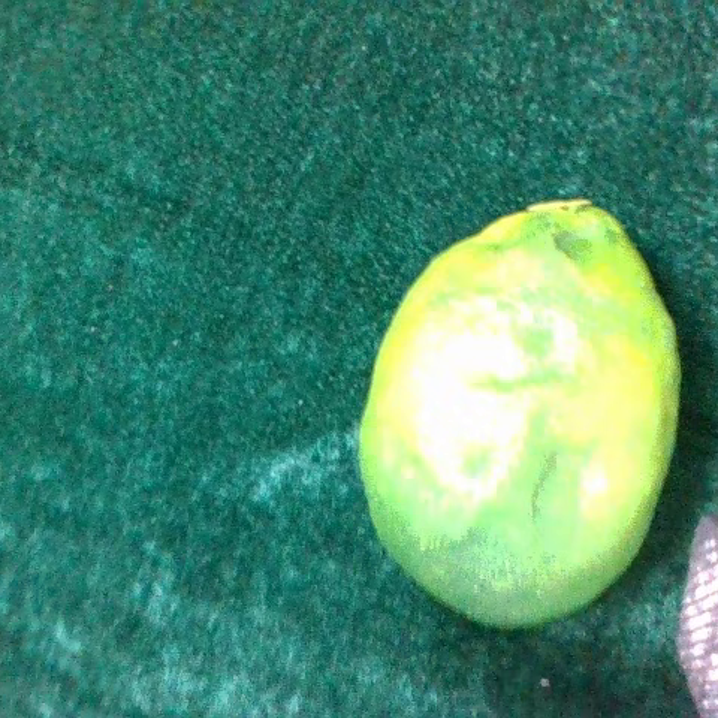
In reality, the fruit @ (519, 418) is 2 inches wide.
The length of the fruit @ (519, 418) is about 3 inches.
